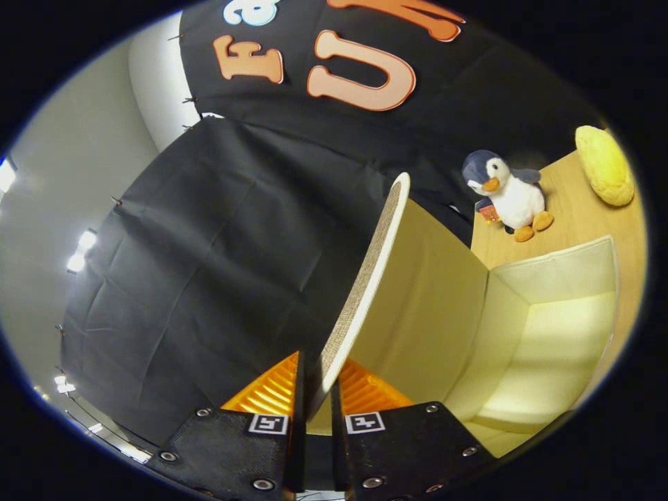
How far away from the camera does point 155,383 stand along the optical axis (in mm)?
513

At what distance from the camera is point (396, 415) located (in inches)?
2.45

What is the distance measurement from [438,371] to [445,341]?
3.7 centimetres

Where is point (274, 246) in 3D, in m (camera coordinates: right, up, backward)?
(-0.210, 0.017, -0.791)

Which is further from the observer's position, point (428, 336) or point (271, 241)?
point (271, 241)

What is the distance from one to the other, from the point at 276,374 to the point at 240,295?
0.680 meters

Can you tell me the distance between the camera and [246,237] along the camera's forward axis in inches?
30.93

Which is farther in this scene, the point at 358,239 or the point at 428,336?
the point at 358,239

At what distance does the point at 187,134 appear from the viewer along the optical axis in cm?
91.6

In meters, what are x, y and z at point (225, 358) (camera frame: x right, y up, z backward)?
(-0.358, -0.413, -0.625)

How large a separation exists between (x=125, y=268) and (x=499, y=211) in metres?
1.254

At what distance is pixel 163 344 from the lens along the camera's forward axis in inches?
23.05

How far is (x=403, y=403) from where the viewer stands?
7.7 cm

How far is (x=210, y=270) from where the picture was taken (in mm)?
721

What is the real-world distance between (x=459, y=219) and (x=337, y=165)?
1.869ft

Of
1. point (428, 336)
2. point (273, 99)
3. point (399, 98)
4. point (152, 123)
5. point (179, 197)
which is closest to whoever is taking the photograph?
point (428, 336)

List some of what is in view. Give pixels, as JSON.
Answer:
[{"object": "yellow round plush", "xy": [604, 165]}, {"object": "plush penguin", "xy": [509, 195]}, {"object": "storage box lid", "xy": [367, 278]}, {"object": "wooden table", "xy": [575, 209]}]

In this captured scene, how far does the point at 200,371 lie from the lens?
1.921 feet
